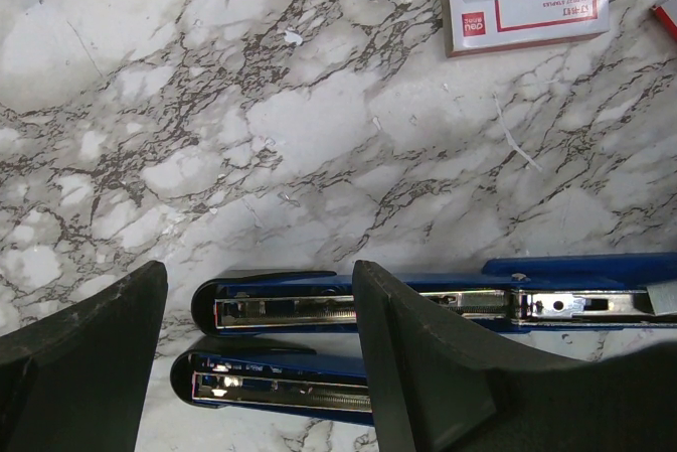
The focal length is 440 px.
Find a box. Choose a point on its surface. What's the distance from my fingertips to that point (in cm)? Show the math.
Where the fingertips would meet: at (261, 270), depth ≈ 14.9 cm
Box: at (511, 8), depth ≈ 19.1 cm
Forward = object depth - fingertip depth = 19.1 - 14.9 = 4.2 cm
Right of the fingertips ≈ 10.8 cm
Down from the fingertips ≈ -11.0 cm
Distance = √(forward² + right² + down²) = √(4.2² + 10.8² + (-11.0)²) = 16.0 cm
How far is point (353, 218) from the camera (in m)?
0.21
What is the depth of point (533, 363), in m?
0.06
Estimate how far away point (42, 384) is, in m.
0.07
